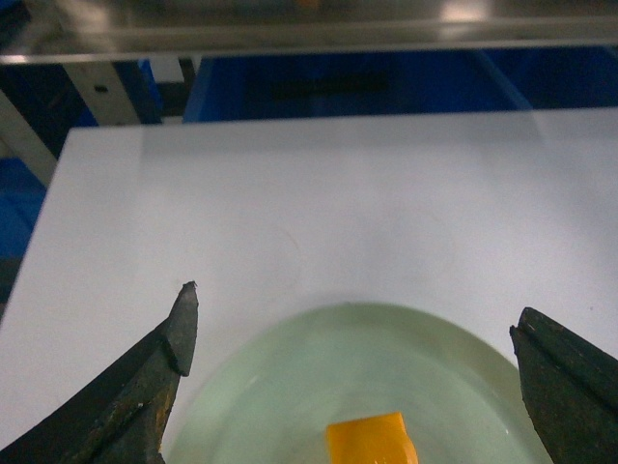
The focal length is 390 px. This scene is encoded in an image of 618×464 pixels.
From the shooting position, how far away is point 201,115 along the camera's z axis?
394 millimetres

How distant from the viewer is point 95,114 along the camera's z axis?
0.410 m

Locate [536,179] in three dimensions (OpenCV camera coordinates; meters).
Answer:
(0.153, -0.044, 0.273)

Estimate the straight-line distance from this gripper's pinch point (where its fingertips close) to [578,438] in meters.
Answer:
0.051

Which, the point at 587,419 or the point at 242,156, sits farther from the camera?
the point at 242,156

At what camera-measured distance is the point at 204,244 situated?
24.1cm

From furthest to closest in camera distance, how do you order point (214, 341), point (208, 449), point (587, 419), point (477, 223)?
point (477, 223) > point (214, 341) > point (208, 449) > point (587, 419)

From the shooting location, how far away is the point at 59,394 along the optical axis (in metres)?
0.195

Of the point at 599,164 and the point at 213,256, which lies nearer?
the point at 213,256

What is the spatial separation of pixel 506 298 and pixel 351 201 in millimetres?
110

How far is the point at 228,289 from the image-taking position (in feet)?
0.735

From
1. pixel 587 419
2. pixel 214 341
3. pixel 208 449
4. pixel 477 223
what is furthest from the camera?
pixel 477 223

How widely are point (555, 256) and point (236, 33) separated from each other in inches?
9.08

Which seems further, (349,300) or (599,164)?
(599,164)

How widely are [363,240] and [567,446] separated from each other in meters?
0.173

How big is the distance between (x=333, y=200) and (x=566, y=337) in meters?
0.185

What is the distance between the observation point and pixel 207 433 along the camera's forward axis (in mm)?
178

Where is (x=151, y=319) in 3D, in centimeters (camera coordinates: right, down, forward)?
(-9.2, 4.3, 21.5)

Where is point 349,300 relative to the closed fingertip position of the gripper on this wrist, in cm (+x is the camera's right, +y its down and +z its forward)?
(0.9, 1.0, 12.0)

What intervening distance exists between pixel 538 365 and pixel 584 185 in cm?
23.9

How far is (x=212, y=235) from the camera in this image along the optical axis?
9.63 inches

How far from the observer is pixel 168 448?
168mm

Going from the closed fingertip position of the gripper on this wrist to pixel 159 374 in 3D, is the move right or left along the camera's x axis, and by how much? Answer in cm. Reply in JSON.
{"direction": "left", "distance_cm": 4.2}

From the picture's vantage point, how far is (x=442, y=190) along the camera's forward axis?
0.266 metres

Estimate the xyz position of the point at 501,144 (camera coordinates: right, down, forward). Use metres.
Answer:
(0.137, -0.073, 0.291)

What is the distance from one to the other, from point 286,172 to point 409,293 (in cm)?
11.8

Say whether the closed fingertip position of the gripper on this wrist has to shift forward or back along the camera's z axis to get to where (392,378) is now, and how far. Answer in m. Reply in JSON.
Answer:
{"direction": "forward", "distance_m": 0.094}
